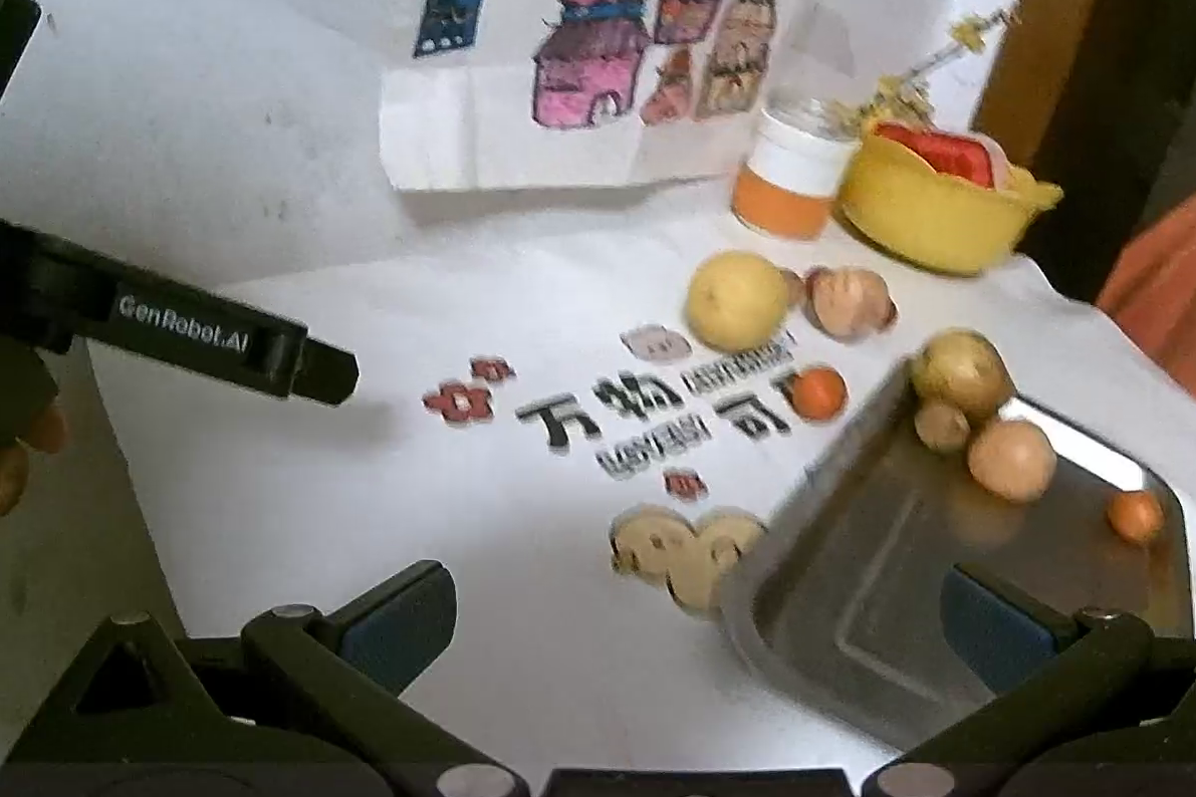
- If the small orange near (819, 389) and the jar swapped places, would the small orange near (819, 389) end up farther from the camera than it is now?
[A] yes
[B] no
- [A]
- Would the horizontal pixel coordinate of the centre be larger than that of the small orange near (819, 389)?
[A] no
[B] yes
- [A]
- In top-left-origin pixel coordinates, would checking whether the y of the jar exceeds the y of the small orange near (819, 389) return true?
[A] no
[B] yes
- [A]
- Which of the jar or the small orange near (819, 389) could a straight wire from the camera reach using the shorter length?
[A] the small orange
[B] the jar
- [A]
